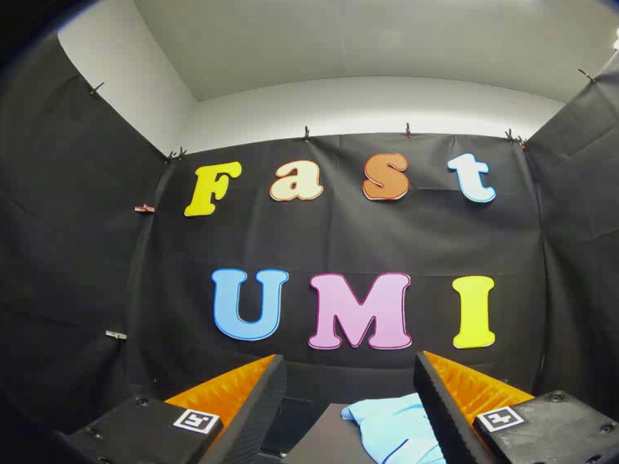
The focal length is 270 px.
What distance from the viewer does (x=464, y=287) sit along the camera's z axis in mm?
820

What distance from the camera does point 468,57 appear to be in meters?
1.637

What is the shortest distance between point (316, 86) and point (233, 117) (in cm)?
83.1

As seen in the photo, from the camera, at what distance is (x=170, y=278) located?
112.4 cm

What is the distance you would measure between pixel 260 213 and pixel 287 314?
1.655 feet

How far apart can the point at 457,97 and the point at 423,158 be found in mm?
1430

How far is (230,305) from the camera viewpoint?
1000 millimetres

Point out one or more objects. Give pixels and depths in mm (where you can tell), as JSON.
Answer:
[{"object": "washing machine", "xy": [330, 450]}, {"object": "light blue garment", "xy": [400, 438], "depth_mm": 290}]

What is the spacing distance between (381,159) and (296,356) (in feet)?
3.287

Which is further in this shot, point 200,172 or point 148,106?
point 148,106

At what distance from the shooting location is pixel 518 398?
0.063 meters

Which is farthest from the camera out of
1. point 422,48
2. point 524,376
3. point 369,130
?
point 422,48

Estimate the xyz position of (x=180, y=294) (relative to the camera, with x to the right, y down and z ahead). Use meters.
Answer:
(-0.586, 0.305, 1.077)

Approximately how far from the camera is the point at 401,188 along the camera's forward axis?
105.8 cm

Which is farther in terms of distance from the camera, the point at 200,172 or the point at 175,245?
the point at 200,172

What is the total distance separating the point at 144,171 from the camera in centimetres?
132.4

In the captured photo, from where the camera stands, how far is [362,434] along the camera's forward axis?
1.064 ft

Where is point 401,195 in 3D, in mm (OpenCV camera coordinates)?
(370, -173, 1042)
